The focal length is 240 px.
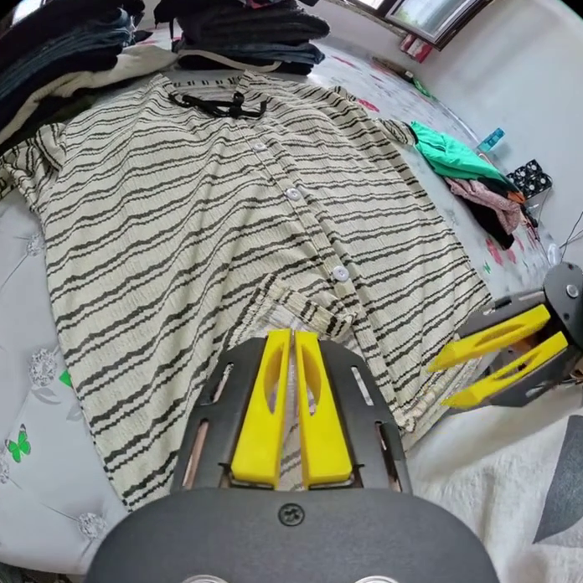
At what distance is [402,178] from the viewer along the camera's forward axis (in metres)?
0.41

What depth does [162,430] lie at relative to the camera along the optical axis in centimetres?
14.6

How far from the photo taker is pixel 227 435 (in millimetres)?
63

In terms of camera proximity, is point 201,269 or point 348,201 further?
point 348,201

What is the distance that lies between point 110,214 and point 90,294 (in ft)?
0.29

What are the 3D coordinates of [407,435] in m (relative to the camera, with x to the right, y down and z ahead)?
(0.135, 0.160, 0.216)

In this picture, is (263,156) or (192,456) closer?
(192,456)

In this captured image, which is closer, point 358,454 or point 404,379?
point 358,454

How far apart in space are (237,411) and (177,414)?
0.398ft

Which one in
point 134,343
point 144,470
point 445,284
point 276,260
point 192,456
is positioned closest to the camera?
point 192,456

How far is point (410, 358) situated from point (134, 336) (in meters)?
0.28

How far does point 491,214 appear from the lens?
511 millimetres

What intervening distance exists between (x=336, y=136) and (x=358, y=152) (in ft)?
0.16

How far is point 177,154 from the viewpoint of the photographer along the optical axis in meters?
0.25

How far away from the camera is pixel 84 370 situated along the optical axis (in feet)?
0.47

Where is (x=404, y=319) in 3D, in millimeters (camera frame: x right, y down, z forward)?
(134, 30, 262)

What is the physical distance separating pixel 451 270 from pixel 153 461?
469 millimetres

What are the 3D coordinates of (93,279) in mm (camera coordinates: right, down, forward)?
(-185, -20, 177)

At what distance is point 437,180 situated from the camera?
507 mm

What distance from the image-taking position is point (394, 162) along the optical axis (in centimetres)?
40.7

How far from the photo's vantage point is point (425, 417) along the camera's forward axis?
229 mm

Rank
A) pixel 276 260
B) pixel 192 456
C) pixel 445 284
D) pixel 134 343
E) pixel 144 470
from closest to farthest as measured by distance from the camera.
pixel 192 456 → pixel 144 470 → pixel 134 343 → pixel 276 260 → pixel 445 284

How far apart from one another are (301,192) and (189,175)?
0.438 ft
